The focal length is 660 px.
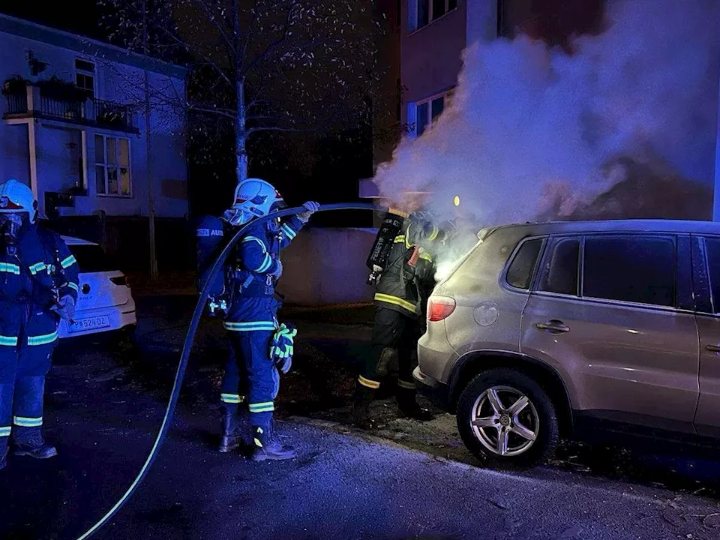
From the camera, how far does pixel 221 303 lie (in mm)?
4675

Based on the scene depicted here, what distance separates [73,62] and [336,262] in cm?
1369

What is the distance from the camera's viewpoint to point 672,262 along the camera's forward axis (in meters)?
4.01

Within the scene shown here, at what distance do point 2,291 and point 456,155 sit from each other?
5712 millimetres

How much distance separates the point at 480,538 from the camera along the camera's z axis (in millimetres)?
3560

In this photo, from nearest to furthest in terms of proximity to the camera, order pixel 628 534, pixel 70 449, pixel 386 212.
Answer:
pixel 628 534 → pixel 70 449 → pixel 386 212

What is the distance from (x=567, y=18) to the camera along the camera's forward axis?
9845 millimetres

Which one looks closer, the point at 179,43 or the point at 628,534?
the point at 628,534

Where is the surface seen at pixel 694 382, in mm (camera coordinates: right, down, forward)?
(1952, 655, 3758)

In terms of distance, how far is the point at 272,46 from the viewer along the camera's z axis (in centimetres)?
1222

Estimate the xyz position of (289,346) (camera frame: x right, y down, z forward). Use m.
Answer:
(-0.49, 0.53, 4.65)

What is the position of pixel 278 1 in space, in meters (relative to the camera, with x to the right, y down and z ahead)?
(-1.43, -4.76, 11.89)

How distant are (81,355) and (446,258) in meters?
5.09

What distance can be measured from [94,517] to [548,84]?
767cm

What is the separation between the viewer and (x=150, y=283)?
1765 centimetres

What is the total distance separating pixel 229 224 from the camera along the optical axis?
4.84 m

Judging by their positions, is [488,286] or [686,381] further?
[488,286]

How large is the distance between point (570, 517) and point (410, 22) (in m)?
12.4

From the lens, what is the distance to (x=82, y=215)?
68.4ft

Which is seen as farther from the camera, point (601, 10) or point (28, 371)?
point (601, 10)

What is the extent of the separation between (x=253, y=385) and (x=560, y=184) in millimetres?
5678

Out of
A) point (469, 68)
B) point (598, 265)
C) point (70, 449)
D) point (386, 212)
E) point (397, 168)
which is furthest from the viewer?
point (469, 68)

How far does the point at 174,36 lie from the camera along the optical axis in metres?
11.8
